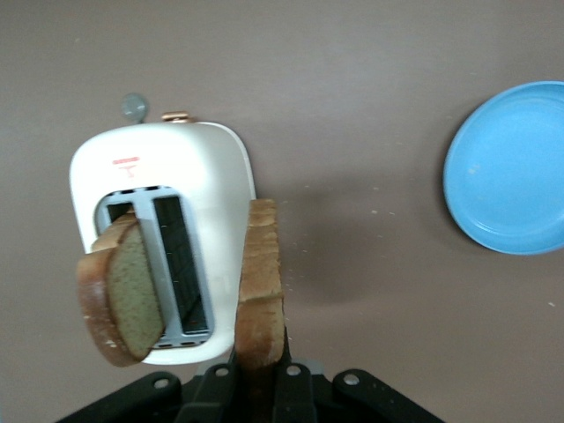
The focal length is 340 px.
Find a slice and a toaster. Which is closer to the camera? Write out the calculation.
Slice: at (118, 299), depth ≈ 24.6 cm
Toaster: at (182, 174), depth ≈ 27.4 cm
Compare the depths: 24.6 < 27.4
Closer: slice
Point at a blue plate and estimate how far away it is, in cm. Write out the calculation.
Pixel: (504, 166)
Edges: (504, 92), (504, 252)
Span in pixels = 252 - 92 = 160 px
Physical span ≈ 18.9 cm
Depth = focal length * physical span / span in pixels = 340 * 18.9 / 160 = 40.2 cm
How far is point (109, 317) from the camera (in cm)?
23.4
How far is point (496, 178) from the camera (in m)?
0.41
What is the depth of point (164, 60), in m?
0.41
